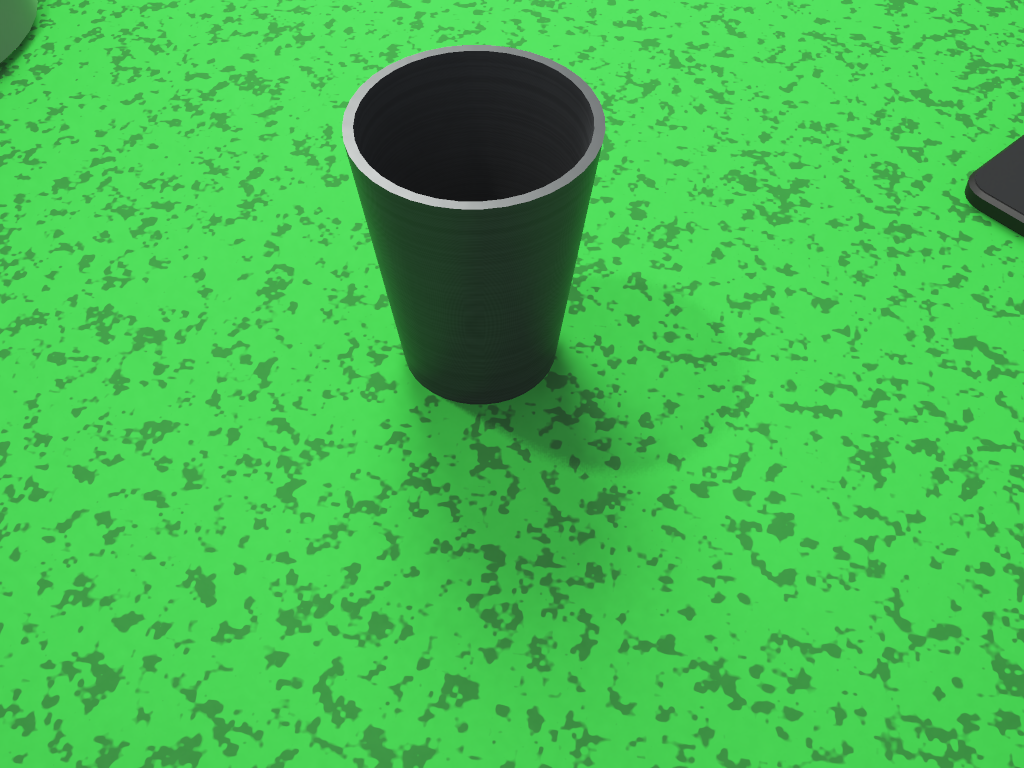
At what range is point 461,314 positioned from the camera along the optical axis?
34.0 cm

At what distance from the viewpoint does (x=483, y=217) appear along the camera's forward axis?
305 mm

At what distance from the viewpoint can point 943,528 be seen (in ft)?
1.145

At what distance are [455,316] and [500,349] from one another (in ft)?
0.068

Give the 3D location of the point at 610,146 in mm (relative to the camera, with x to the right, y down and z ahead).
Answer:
(38, -91, 461)

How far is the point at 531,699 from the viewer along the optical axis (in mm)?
315

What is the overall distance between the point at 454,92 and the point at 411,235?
6.0 centimetres

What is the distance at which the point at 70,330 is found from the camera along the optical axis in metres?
0.399

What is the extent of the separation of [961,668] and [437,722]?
0.139 m

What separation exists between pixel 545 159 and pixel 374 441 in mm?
100

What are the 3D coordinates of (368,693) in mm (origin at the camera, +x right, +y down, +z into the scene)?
(-38, 81, 316)

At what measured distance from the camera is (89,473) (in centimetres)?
36.1

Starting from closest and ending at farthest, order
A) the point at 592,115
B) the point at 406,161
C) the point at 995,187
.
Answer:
the point at 592,115
the point at 406,161
the point at 995,187

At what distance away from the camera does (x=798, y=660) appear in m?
0.322

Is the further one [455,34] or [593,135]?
[455,34]

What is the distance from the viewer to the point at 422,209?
1.005 feet

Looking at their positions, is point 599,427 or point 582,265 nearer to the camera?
point 599,427
